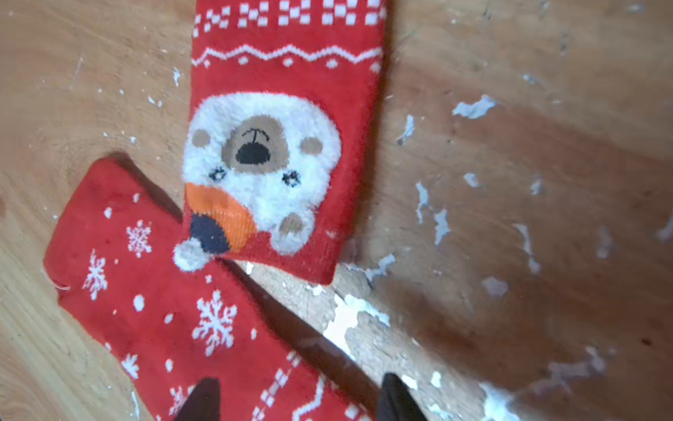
(1) what's the real distance the surface at (455, 17) to the surface at (465, 14)
A rough figure will do.
Solution: 3 mm
(2) How much distance separates the camera from the surface at (281, 199)?
Options: 129 mm | 63 mm
Solution: 129 mm
(3) Need depth of the surface at (288, 352) from the camera.
Options: 142 mm | 72 mm | 102 mm | 52 mm
Solution: 142 mm
(4) The surface at (465, 14) is how far from the camera?
Options: 118 mm | 409 mm | 220 mm
Solution: 118 mm
